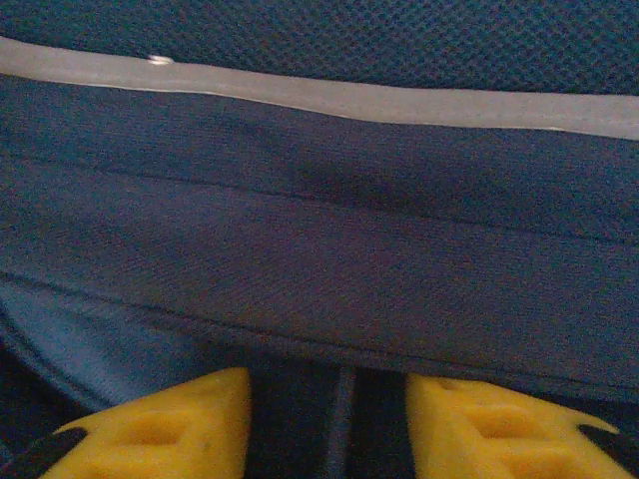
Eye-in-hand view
[request] depth from camera for the surface at (435, 134)
Use centimetres. No need to be exact. Leave out the unit.
[reply] 9
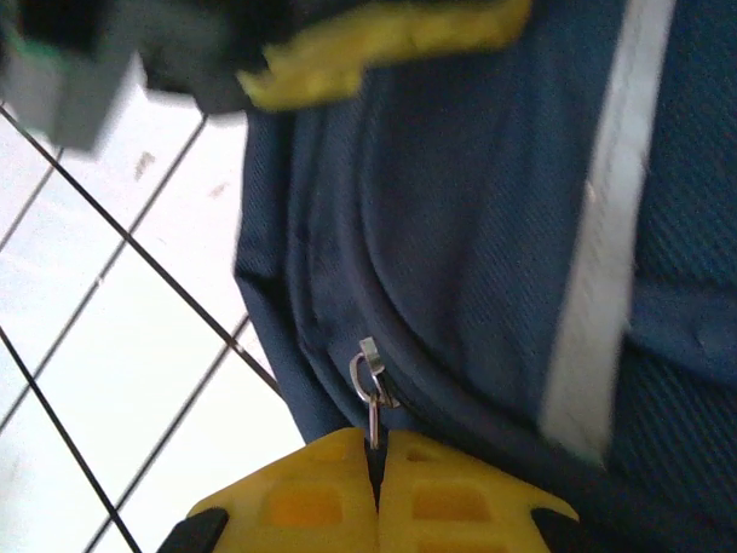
[request] depth from camera for the surface at (23, 311)
Use centimetres. No need to be exact. Leave out the unit.
[reply] 29
